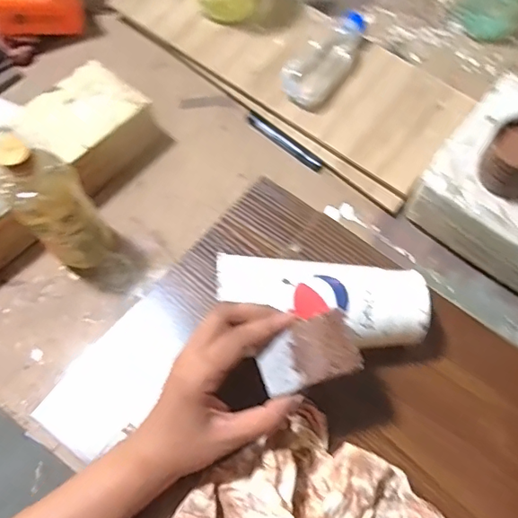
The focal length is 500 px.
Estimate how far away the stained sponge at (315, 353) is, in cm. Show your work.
Opposite edges: (258, 370), (354, 336)
Actual size parallel to the image plane ≈ 7.2 cm
Size in the image = √((354 - 258)² + (370 - 336)²) = 102 px
Distance from the camera = focal length · actual size / size in the image = 500 · 7.2 / 102 = 35.3 cm
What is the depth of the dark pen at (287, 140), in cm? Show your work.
Opposite edges: (247, 115), (322, 169)
Actual size parallel to the image plane ≈ 12.4 cm
Size in the image = √((322 - 247)² + (169 - 115)²) = 92 px
Distance from the camera = focal length · actual size / size in the image = 500 · 12.4 / 92 = 67.4 cm
